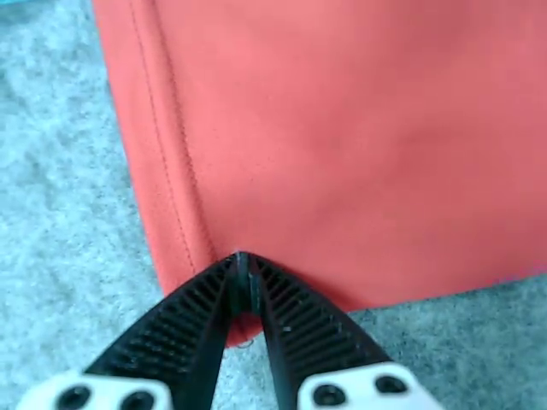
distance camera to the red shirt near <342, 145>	12 centimeters
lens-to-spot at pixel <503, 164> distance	12 centimeters
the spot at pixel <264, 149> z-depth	12 centimeters
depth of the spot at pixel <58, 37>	13 centimeters
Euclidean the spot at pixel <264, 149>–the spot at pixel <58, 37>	8 centimeters
